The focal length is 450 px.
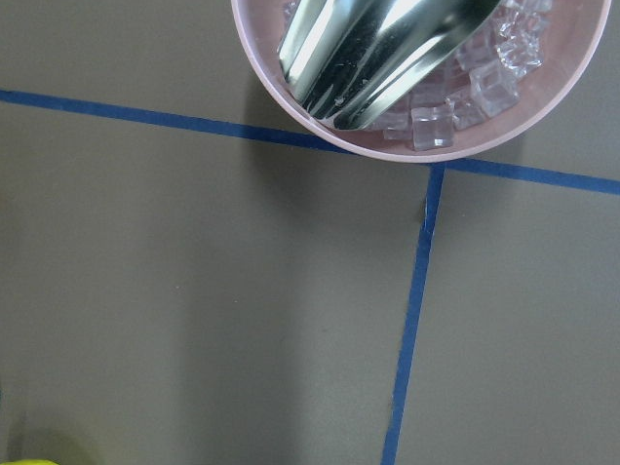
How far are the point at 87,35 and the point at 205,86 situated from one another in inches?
3.94

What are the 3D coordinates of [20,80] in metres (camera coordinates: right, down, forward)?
(-0.225, -0.118, 0.349)

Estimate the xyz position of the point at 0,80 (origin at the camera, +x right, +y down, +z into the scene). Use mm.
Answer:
(-241, -119, 350)

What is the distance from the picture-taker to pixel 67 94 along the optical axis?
348 millimetres

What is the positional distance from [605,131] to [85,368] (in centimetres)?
43.3

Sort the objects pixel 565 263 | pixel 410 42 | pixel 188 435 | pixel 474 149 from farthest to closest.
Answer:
pixel 188 435
pixel 565 263
pixel 410 42
pixel 474 149

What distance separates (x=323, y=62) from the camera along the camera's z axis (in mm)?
272

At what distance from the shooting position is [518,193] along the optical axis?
0.33 m

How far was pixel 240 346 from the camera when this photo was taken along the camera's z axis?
1.143 ft

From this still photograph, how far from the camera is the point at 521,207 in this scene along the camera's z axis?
13.06 inches

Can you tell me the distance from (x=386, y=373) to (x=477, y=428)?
7.9 cm

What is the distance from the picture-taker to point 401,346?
34.1 centimetres

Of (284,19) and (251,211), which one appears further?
(251,211)

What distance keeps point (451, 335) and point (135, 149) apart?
279 millimetres

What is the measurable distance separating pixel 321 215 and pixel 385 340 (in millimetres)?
106

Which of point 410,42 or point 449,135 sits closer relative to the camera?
point 410,42

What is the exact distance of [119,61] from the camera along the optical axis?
344mm

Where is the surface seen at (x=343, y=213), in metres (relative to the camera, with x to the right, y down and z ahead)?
(0.025, -0.015, 0.340)

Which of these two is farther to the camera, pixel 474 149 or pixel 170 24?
pixel 170 24

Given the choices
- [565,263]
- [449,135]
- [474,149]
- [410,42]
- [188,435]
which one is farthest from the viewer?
[188,435]

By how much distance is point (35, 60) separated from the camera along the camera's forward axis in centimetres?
34.8

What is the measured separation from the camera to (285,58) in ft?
0.91

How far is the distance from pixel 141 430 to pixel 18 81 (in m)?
0.29
